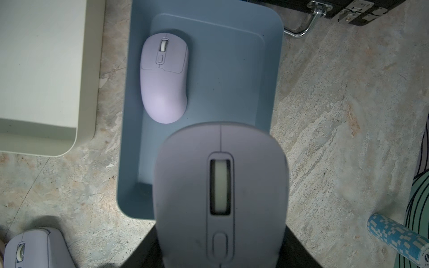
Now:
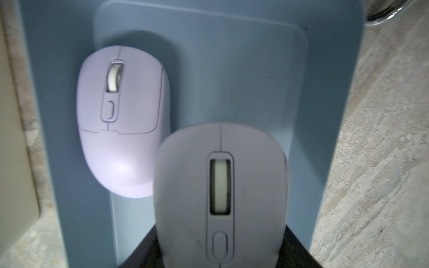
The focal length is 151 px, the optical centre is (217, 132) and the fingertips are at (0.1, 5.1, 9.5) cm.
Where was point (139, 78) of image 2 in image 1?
[176, 47]
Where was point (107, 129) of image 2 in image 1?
[158, 67]
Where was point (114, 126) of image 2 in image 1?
[162, 66]
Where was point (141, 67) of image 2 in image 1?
[176, 43]
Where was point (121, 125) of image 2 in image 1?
[165, 66]
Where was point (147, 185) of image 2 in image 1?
[170, 114]
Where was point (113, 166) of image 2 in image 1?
[155, 94]
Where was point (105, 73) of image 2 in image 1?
[159, 43]
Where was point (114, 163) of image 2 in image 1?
[156, 91]
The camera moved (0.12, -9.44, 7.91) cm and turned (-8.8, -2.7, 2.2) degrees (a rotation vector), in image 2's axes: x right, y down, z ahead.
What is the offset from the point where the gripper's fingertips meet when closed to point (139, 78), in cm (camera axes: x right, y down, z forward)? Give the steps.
Same point in image 1: (176, 47)
Lens distortion: small, but non-square pixels can throw off triangulation
Depth ~ 9.3 cm
Right of the camera = (x - centre x) * depth / focal length = (139 - 217) * 9.3 / 151 = -4.8 cm
Down from the camera = (y - centre y) * depth / focal length = (78 - 132) * 9.3 / 151 = -3.3 cm
From the fingertips = (right, down, depth) - fingertips = (-4.8, -3.3, 9.3) - (0.1, 5.1, 9.5) = (-4.9, -8.4, -0.2) cm
Would the fingertips close on that exact spot? no
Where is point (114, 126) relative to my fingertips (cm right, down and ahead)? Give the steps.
Same point in image 1: (162, 66)
Lens distortion: small, but non-square pixels can throw off triangulation
Depth ~ 9.5 cm
Right of the camera = (x - centre x) * depth / focal length = (114 - 217) * 9.5 / 151 = -6.5 cm
Down from the camera = (y - centre y) * depth / focal length = (126 - 132) * 9.5 / 151 = -0.4 cm
From the fingertips = (right, down, depth) - fingertips = (-6.5, -0.4, 9.5) - (0.1, 5.1, 9.5) = (-6.6, -5.5, 0.0) cm
Would the fingertips close on that exact spot? no
